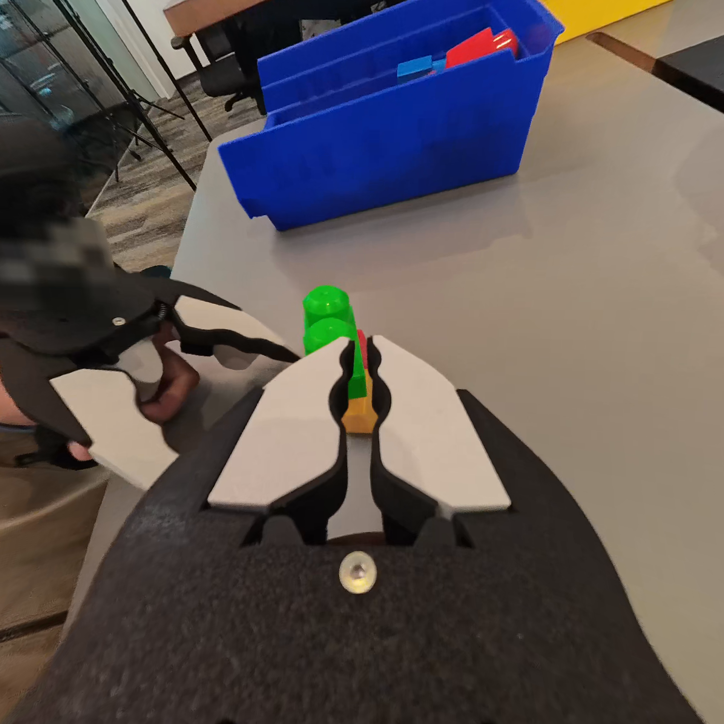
Input: Say whether the spot at x=153, y=569 is located less than 4 centimeters from the camera that shot this. Yes or no?
Output: No.
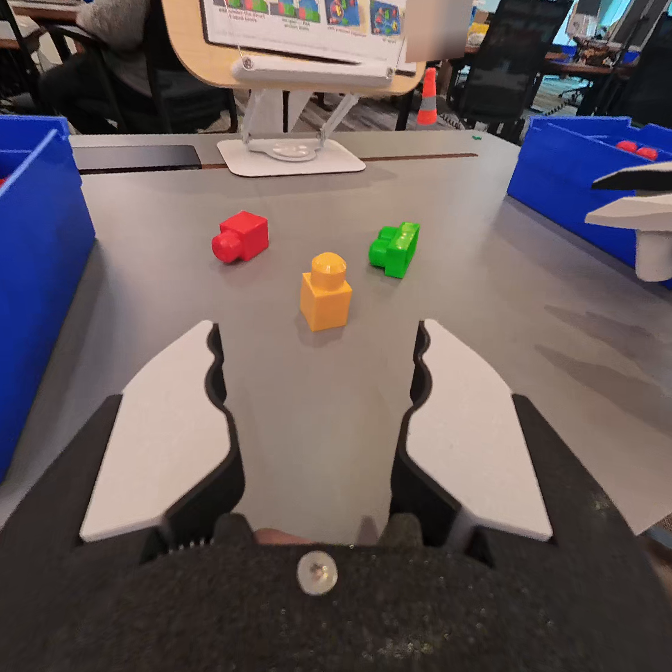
Input: Say whether the spot at x=51, y=292 is located less than 10 centimeters from the camera that shot this. Yes or no?
Output: No.
